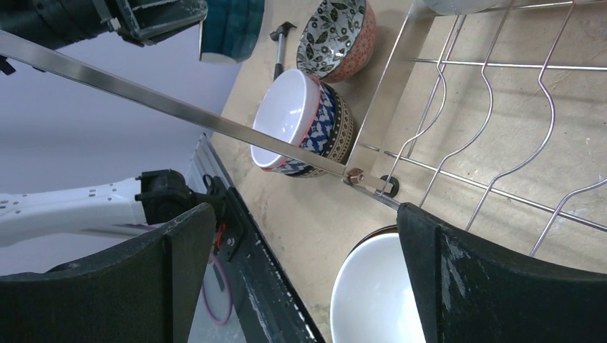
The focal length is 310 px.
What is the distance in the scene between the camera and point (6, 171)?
63.9cm

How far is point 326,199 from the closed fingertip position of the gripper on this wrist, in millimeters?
240

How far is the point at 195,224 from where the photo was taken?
124 mm

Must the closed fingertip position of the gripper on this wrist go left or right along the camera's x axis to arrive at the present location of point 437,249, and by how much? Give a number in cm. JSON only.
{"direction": "right", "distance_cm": 4.5}

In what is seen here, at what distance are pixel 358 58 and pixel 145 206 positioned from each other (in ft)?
1.245

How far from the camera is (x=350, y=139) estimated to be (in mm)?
338

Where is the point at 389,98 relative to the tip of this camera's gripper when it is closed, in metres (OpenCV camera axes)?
(0.069, -0.081, 0.111)

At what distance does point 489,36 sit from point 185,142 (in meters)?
0.696

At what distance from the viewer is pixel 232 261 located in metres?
0.524

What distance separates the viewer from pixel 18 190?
26.26 inches

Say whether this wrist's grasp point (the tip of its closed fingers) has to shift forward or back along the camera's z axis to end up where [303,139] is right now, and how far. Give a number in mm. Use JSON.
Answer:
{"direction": "forward", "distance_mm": 139}

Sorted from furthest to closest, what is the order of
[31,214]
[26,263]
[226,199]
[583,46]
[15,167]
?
[26,263] → [15,167] → [226,199] → [31,214] → [583,46]

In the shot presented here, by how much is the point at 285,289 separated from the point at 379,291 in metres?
0.189

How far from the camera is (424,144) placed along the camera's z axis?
0.971 ft

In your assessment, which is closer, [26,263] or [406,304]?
[406,304]

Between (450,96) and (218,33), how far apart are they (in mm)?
225

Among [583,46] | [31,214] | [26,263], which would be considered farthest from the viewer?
[26,263]

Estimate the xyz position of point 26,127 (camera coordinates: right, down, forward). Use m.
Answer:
(-0.572, -0.099, 0.620)

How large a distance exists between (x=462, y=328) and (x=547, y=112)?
8.12 inches

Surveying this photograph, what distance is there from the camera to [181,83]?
2.320 feet

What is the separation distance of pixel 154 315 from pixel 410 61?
254 mm

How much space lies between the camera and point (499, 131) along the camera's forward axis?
24.5 cm

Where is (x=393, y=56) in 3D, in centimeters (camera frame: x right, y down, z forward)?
(6.7, -9.7, 24.9)

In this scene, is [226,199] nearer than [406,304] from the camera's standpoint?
No

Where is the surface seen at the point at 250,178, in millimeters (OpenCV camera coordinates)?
(-105, 3, 556)

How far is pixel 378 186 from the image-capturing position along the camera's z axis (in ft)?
0.949
